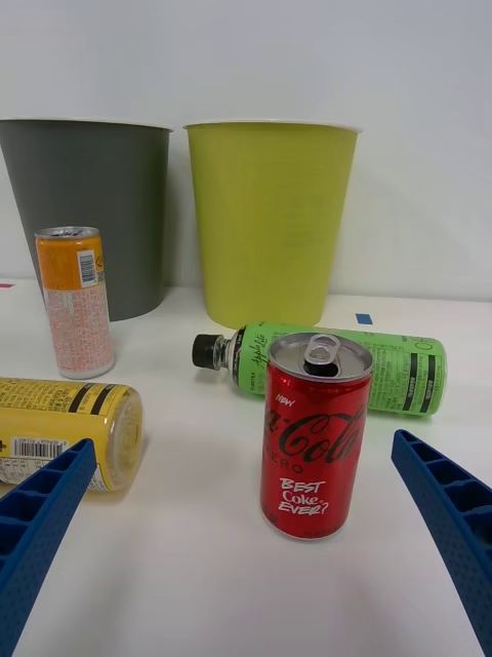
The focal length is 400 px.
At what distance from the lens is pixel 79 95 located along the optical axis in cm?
54.7

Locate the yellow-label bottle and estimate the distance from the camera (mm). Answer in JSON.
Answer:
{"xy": [68, 431], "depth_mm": 220}

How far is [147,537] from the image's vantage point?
22.3 cm

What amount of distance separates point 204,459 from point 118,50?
532 mm

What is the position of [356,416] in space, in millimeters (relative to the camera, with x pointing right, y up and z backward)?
(53, -42, -192)

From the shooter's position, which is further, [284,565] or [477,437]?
[477,437]

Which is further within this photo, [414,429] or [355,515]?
[414,429]

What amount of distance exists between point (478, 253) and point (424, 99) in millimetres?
231

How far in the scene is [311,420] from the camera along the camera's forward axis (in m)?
0.187

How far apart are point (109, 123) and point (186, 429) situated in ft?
1.049

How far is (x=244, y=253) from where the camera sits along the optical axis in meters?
0.448

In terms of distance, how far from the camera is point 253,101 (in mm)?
531

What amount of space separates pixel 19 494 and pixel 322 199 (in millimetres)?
392

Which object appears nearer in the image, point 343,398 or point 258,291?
point 343,398

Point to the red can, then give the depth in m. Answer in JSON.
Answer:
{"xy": [316, 433], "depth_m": 0.189}

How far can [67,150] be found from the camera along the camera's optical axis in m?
0.409

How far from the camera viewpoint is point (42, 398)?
23.4 cm

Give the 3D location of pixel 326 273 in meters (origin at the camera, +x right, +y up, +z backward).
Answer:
(0.102, 0.069, -0.499)

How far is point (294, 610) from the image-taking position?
7.40 inches

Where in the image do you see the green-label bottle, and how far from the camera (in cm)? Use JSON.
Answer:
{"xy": [395, 372], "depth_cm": 30.7}
